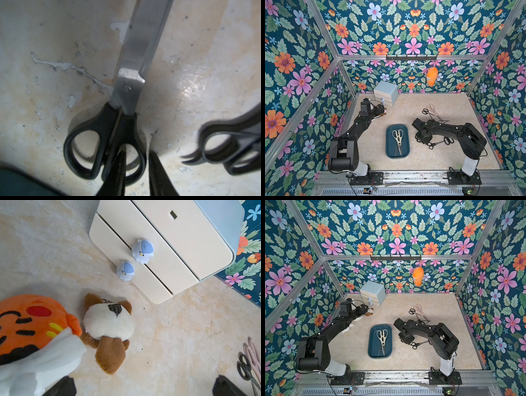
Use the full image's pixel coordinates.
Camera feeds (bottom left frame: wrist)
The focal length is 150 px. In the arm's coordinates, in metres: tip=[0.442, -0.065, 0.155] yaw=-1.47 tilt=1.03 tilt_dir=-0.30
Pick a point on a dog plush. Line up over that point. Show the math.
Dog plush: pixel (109, 324)
Spot straight below the gripper: (92, 378)
Offset right in the picture ~ 0.003 m
Offset up in the picture ~ 0.061 m
Picture right, in the arm's axes = (cos(yaw), sin(yaw)) = (cos(-1.47), sin(-1.47)) = (0.101, -0.995)
Picture up, in the arm's axes = (-sin(yaw), cos(yaw)) = (0.995, 0.101)
Move = offset right * picture right + offset up * picture up = 0.003 * (0.101, -0.995) + 0.061 * (0.995, 0.101) = (0.061, 0.003) m
Target = tip + move = (0.442, -0.065) + (0.061, 0.003) = (0.503, -0.062) m
Length of the move = sqrt(0.061**2 + 0.003**2) = 0.061 m
Lined up to begin with (within 0.02 m)? 0.061 >= 0.02, so no
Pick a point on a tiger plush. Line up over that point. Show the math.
Tiger plush: pixel (16, 330)
Spot straight below the gripper: (92, 378)
Offset right in the picture ~ -0.087 m
Offset up in the picture ~ 0.038 m
Picture right, in the arm's axes = (cos(yaw), sin(yaw)) = (cos(-1.47), sin(-1.47)) = (0.101, -0.995)
Picture up, in the arm's axes = (-sin(yaw), cos(yaw)) = (0.995, 0.101)
Move = offset right * picture right + offset up * picture up = -0.087 * (0.101, -0.995) + 0.038 * (0.995, 0.101) = (0.029, 0.090) m
Target = tip + move = (0.442, -0.065) + (0.029, 0.090) = (0.471, 0.025) m
Length of the move = sqrt(0.029**2 + 0.090**2) = 0.095 m
Lined up to begin with (within 0.02 m)? 0.095 >= 0.02, so no
